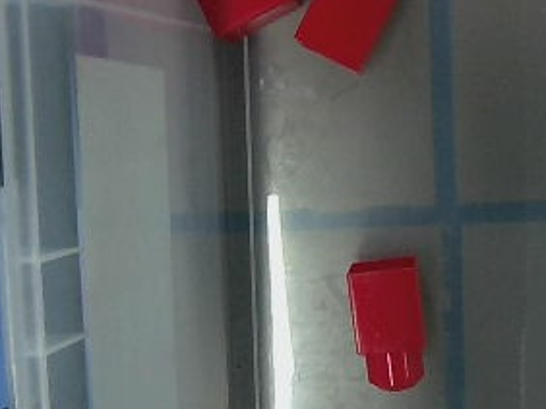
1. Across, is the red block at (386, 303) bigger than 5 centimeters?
Nope
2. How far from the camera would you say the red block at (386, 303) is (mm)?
The depth is 394 millimeters.
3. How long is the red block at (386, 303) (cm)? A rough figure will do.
I'd say 6 centimeters.
